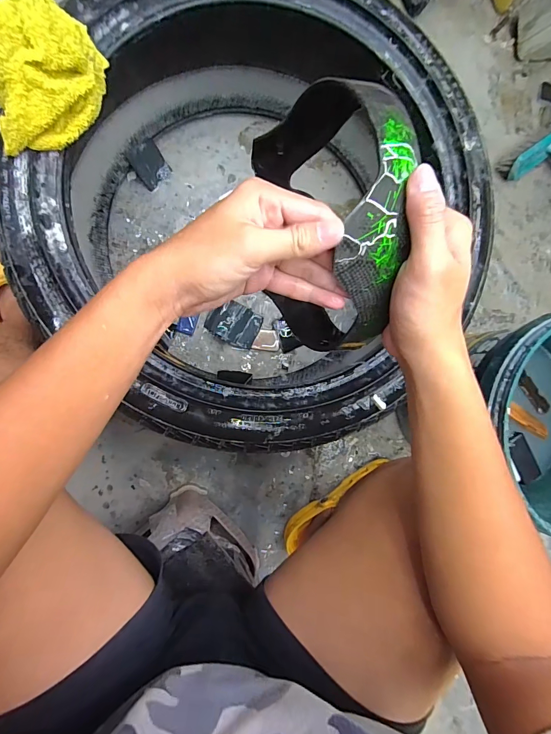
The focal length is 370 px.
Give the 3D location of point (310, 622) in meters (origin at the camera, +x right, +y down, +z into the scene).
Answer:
(0.034, 0.246, 0.360)

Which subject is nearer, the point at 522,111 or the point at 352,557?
the point at 352,557

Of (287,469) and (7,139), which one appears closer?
(7,139)

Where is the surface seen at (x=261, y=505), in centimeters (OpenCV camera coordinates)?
(-2.7, 27.0, 72.1)

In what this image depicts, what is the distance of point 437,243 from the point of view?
0.21m

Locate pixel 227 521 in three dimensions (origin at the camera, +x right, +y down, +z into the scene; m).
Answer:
(-0.085, 0.273, 0.652)

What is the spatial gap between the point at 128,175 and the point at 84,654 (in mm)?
708

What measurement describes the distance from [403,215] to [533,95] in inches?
37.63

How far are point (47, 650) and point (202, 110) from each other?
0.78 m

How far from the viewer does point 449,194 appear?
52.3cm

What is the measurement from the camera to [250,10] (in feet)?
2.02

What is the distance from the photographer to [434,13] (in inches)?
30.46

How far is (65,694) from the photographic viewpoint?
293mm

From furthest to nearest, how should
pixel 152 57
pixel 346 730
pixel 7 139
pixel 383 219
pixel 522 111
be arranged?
pixel 522 111, pixel 152 57, pixel 7 139, pixel 346 730, pixel 383 219

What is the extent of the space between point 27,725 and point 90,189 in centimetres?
68.5

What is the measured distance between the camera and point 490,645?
0.25 metres

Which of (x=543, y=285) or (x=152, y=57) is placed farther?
(x=543, y=285)

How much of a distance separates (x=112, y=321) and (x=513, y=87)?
42.10 inches

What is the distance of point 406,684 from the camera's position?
1.040 ft

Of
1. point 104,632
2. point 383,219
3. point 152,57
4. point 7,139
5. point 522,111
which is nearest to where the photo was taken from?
point 383,219

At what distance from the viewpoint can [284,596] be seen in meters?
0.40

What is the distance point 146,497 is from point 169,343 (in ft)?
0.95

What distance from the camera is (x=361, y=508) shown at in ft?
1.25
